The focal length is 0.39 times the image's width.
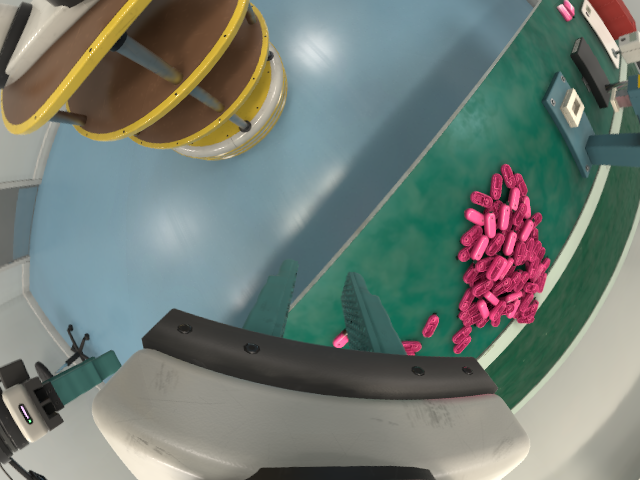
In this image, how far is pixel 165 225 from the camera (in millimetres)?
1089

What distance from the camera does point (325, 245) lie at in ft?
3.639

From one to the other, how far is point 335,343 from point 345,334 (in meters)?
0.023

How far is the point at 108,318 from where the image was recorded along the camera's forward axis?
4.039 ft

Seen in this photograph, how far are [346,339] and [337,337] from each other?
0.014m

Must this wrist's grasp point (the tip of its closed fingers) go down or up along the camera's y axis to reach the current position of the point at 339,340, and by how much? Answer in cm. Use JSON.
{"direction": "down", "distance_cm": 12.4}

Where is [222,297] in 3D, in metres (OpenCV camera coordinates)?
(-0.497, 0.293, 1.170)

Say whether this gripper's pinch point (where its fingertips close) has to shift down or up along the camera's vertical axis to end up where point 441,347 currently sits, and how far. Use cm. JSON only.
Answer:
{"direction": "down", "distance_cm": 16.2}

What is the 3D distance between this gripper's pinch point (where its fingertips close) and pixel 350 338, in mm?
62

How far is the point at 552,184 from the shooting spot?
311mm

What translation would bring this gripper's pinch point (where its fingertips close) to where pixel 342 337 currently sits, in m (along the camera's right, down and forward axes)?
(0.034, 0.118, 0.173)

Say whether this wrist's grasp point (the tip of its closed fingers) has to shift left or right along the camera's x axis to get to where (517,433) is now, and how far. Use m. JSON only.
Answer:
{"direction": "right", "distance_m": 0.052}

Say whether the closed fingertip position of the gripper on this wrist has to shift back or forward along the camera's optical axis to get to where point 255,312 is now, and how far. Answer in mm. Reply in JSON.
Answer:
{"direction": "back", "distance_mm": 84}

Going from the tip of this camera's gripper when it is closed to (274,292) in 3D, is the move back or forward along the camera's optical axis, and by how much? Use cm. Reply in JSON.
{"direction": "back", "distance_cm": 6.2}

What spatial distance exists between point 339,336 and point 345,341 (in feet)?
0.041

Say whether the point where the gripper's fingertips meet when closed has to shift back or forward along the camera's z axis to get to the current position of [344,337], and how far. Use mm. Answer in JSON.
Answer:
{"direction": "forward", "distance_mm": 173}

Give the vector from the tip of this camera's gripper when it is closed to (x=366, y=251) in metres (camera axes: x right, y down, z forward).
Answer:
(0.064, -0.015, 0.155)

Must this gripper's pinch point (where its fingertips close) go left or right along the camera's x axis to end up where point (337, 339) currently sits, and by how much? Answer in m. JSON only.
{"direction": "right", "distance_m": 0.027}

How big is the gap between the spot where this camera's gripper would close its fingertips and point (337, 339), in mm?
216

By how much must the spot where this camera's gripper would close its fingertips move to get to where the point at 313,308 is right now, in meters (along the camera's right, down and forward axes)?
(-0.010, 0.071, 0.175)
